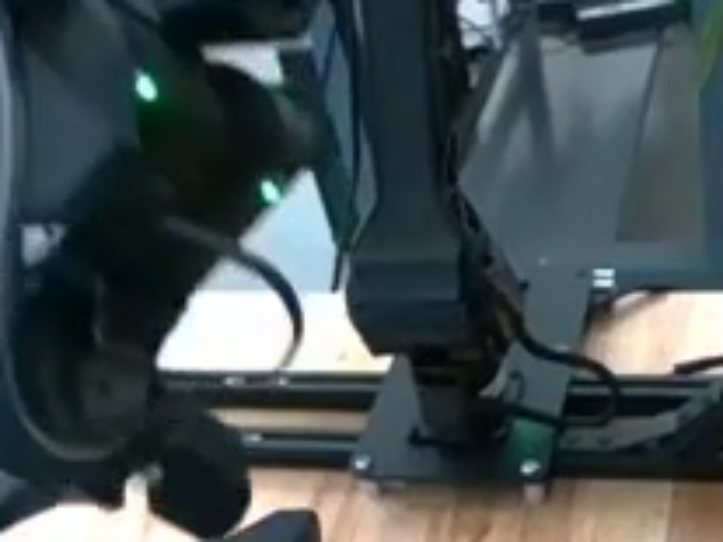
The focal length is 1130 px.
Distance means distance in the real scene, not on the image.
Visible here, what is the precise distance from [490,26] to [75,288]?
244.9 centimetres

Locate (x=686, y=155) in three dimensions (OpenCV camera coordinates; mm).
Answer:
(652, -233, 2231)

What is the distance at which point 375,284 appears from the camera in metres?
0.64

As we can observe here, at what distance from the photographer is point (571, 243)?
2099 mm

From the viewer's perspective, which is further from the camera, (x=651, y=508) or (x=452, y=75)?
(x=651, y=508)

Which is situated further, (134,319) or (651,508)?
(651,508)

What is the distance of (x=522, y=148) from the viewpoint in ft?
7.96

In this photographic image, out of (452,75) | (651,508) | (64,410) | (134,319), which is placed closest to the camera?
(64,410)

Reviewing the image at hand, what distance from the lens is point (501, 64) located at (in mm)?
2726

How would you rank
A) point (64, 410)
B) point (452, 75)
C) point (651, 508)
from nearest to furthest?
point (64, 410)
point (452, 75)
point (651, 508)

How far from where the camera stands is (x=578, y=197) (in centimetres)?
221.9

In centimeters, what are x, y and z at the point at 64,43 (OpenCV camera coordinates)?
(-7.7, -6.0, 33.0)

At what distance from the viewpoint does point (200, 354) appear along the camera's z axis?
0.88m

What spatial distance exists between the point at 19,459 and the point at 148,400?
1.69 inches

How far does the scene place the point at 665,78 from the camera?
251.6cm

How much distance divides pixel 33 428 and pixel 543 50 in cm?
254.5

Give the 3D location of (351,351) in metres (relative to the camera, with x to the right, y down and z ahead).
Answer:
(-0.005, 0.059, 0.840)

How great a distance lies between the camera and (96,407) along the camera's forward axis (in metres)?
0.37

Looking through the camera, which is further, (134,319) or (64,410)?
(134,319)

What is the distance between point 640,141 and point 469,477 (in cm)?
175.4

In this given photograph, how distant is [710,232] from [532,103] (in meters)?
0.87

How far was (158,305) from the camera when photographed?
40.1 centimetres

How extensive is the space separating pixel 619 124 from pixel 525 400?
1.80 meters
